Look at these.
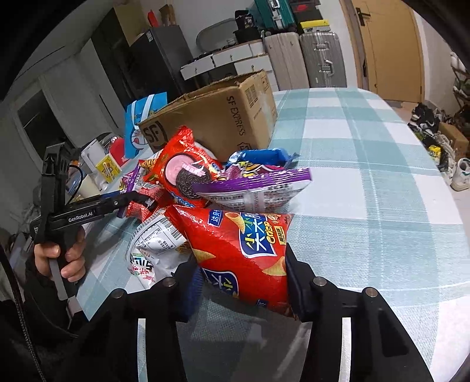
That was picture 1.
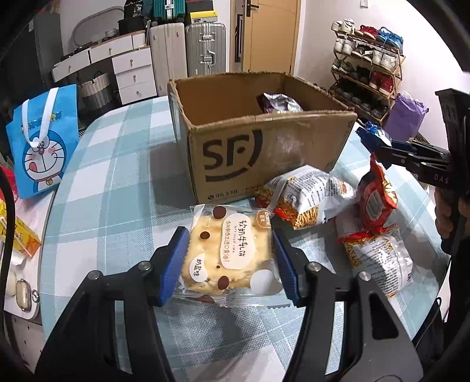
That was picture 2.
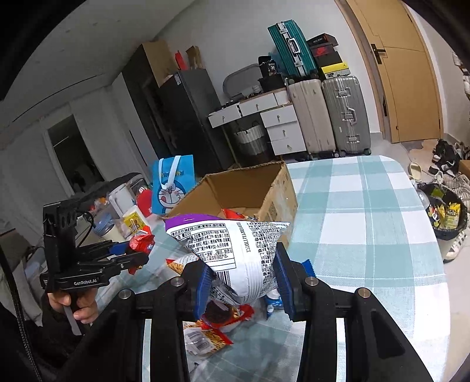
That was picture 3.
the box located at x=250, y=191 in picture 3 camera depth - 38.4 centimeters
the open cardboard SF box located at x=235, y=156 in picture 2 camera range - 15.7 centimeters
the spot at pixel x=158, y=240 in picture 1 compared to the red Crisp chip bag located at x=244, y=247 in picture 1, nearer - the red Crisp chip bag located at x=244, y=247 in picture 1
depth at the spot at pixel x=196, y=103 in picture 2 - 25.6 centimeters
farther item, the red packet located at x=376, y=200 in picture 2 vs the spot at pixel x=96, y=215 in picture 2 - the spot at pixel x=96, y=215 in picture 2
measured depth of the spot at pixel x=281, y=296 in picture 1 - 8.4 centimeters
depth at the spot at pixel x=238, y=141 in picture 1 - 22.1 centimeters
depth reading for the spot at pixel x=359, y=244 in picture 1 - 12.1 centimeters
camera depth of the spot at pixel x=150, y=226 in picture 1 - 13.6 centimeters
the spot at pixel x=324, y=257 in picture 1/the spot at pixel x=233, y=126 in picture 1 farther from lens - the spot at pixel x=233, y=126 in picture 1
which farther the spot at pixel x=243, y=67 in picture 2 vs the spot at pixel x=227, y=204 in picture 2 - the spot at pixel x=243, y=67 in picture 2
